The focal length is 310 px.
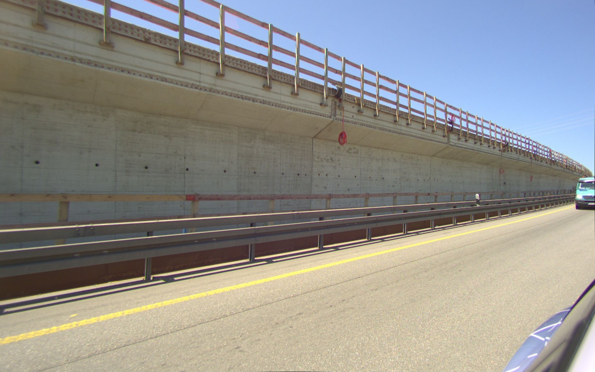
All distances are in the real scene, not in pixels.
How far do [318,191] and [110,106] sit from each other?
7.58m

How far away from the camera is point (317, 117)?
11.1 m

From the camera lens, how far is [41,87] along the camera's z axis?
6612 millimetres

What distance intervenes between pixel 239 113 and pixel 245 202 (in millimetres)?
2779

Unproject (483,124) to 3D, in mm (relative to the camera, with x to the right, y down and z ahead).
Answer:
(13145, -3881, 21252)

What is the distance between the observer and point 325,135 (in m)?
12.4

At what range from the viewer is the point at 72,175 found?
23.5ft

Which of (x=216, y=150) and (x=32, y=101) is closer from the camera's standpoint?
(x=32, y=101)

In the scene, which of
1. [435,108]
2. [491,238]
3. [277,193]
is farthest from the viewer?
[435,108]

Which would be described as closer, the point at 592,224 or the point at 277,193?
the point at 277,193

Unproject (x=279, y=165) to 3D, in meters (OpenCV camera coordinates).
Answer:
(-0.53, -0.58, 11.09)

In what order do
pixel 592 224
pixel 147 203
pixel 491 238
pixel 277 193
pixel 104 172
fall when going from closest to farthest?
pixel 104 172
pixel 147 203
pixel 491 238
pixel 277 193
pixel 592 224

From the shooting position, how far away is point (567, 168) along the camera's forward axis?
43.5 m

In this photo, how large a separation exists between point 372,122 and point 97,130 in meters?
9.96

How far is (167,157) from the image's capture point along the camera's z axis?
8.57 metres

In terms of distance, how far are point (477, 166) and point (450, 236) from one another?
17.2 meters

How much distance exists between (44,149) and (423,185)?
676 inches

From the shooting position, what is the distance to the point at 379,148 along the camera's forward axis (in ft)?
49.6

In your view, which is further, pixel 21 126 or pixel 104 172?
pixel 104 172

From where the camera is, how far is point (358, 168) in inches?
551

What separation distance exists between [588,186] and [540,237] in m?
19.5

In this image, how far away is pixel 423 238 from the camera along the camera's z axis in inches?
351

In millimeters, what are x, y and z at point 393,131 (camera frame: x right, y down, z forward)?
(4527, -2233, 14004)
